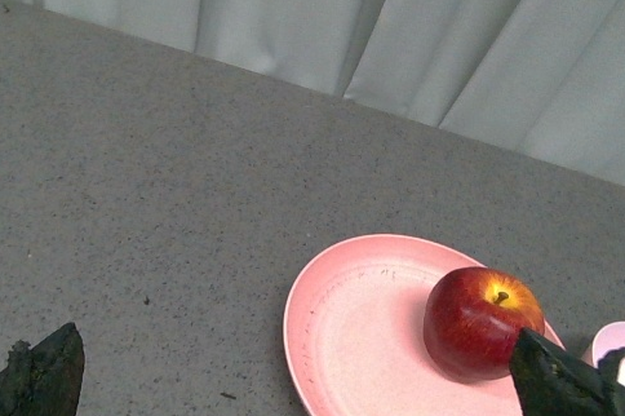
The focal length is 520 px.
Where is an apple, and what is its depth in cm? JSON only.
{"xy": [477, 310], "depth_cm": 34.5}
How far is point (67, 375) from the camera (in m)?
0.092
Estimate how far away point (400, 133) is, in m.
0.618
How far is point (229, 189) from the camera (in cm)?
49.1
